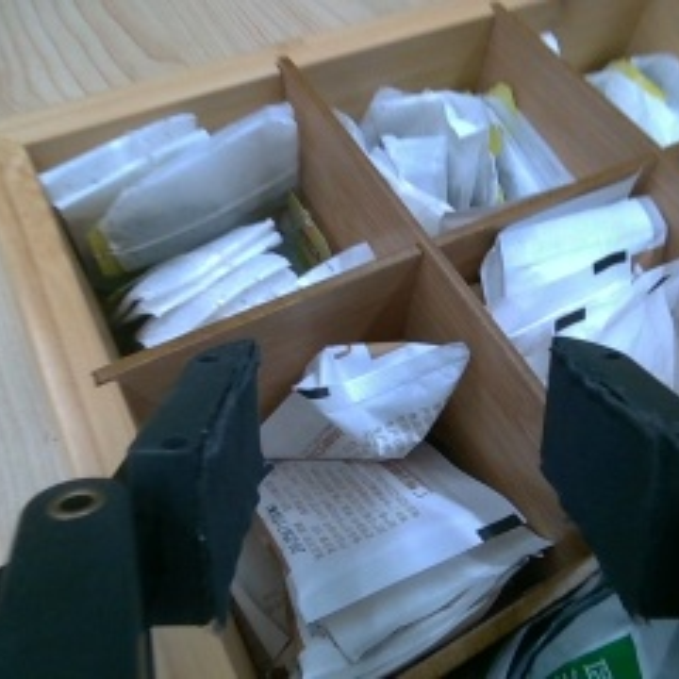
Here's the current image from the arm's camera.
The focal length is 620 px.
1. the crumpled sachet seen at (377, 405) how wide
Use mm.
35mm.
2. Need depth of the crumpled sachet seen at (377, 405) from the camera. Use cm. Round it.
13cm.
